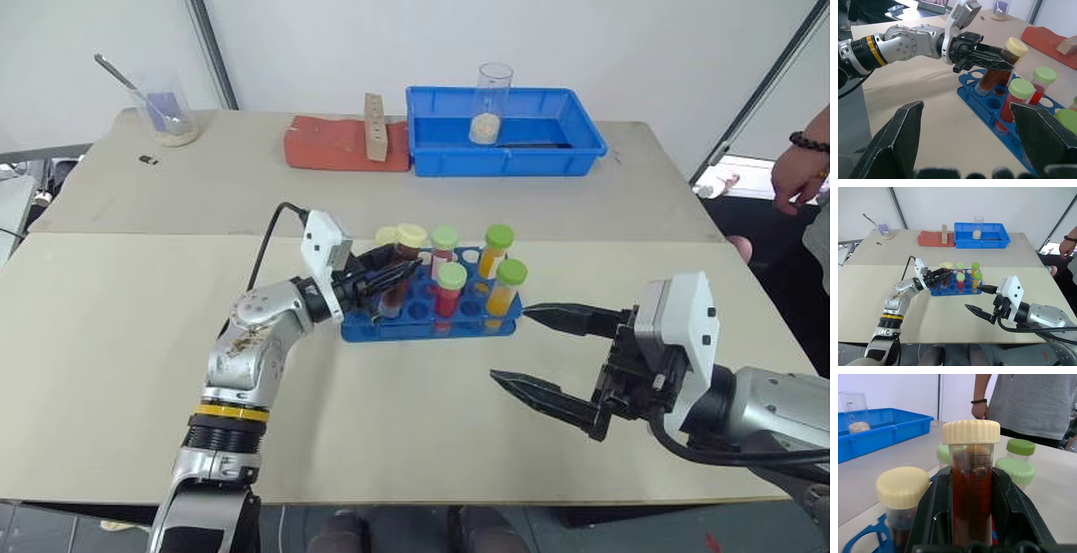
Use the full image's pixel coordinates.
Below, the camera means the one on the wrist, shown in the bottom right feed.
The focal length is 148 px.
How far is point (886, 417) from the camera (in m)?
0.599
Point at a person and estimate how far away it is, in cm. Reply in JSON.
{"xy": [1031, 403], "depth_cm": 65.3}
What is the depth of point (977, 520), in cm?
8.3
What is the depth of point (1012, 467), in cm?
13.4
